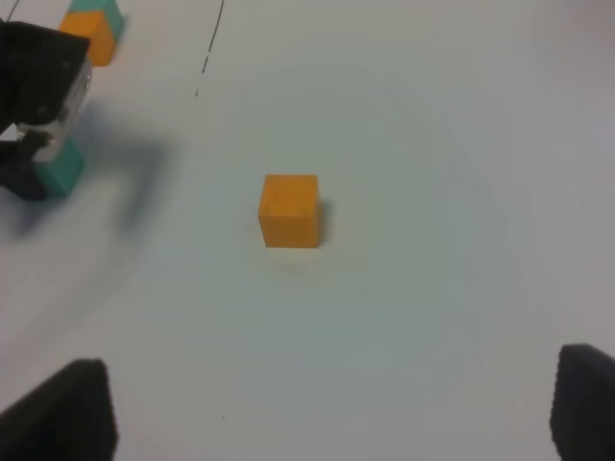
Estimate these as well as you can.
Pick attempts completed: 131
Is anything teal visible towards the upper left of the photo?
Yes, there is.

How far does the spot at pixel <123, 364> lie from the point of view of this shot (inches)?
15.4 in

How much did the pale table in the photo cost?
The photo doesn't show what the table cost, so I can't tell.

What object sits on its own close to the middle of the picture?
It is an orange block.

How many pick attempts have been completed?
131 pick attempts have been completed.

The point at <94, 23> or the orange cube at <289, 210>: which one is farther away from the camera?
the point at <94, 23>

